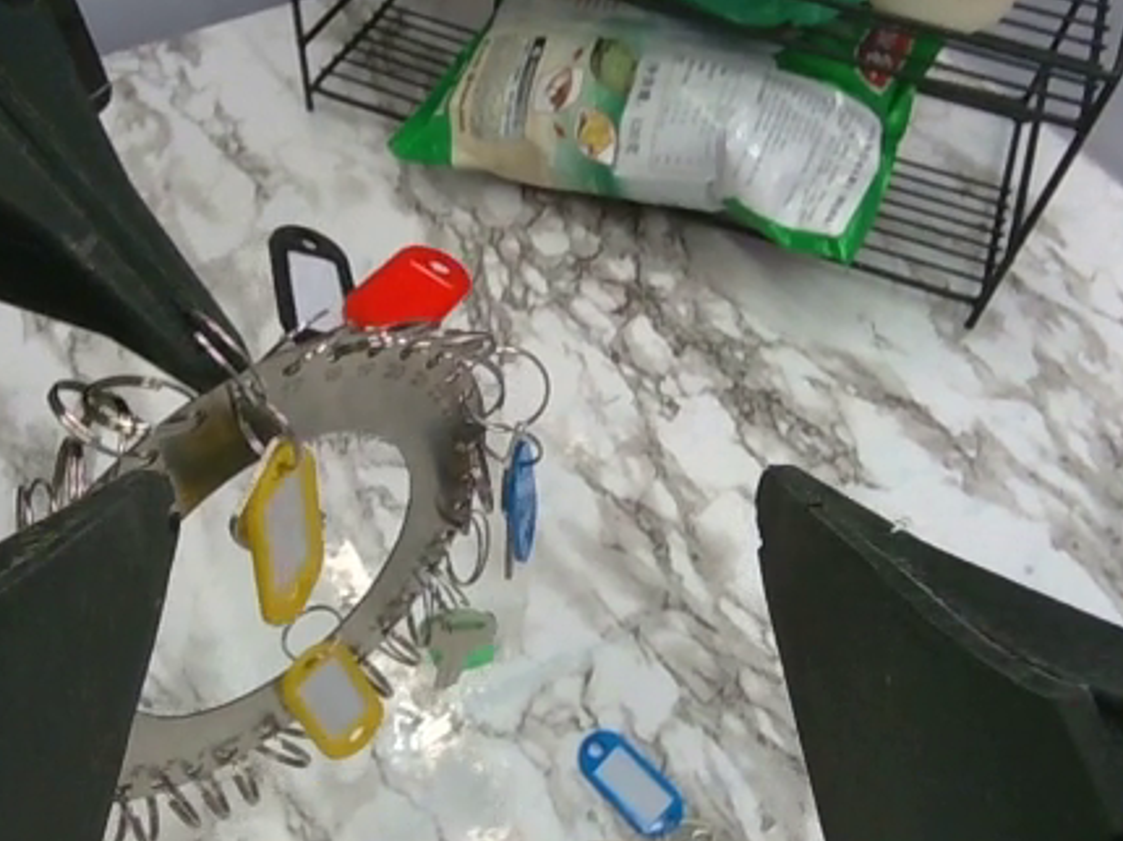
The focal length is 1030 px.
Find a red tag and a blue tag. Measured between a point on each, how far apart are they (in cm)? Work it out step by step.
Red tag: at (421, 285), depth ~ 25.5 cm
Blue tag: at (630, 782), depth ~ 41.5 cm
Gap across the image ~ 20.3 cm
Depth gap = 41.5 - 25.5 = 16.0 cm
Distance = sqrt(gap across the image**2 + depth gap**2) = sqrt(20.3**2 + 16.0**2) = 25.8 cm
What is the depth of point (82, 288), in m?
0.19
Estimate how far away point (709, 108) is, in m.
0.52
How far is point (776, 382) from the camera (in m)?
0.54
